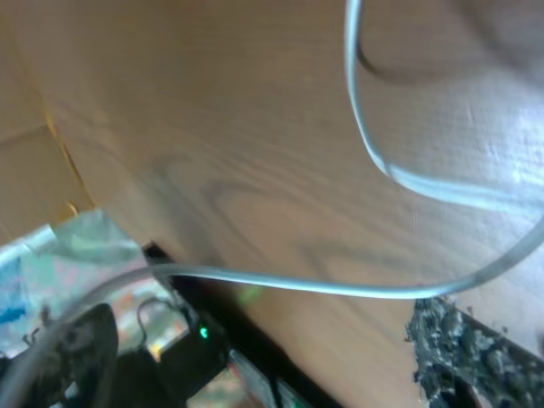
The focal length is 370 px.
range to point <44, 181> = 76 cm.
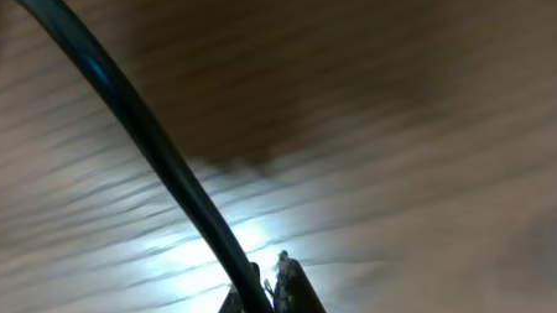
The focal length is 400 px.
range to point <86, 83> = 11 cm.
